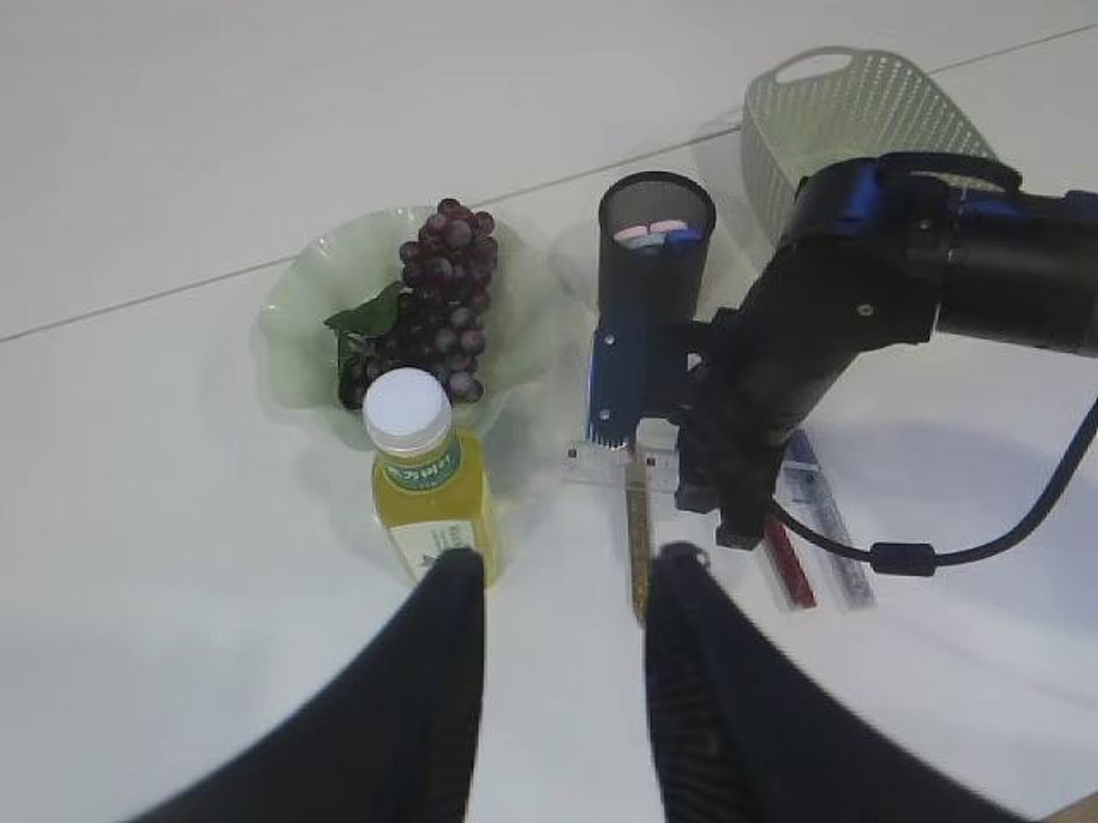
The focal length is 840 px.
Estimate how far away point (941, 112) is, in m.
0.674
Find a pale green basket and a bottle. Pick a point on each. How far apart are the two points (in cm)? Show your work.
Pale green basket: pixel (870, 107), depth ≈ 72.7 cm
Bottle: pixel (433, 498), depth ≈ 44.1 cm
Difference in the image plane ≈ 44.8 cm
Depth difference = 72.7 - 44.1 = 28.6 cm
Distance = √(difference in the image plane² + depth difference²) = √(44.8² + 28.6²) = 53.2 cm
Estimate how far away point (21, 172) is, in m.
0.786
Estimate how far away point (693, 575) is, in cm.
10.7
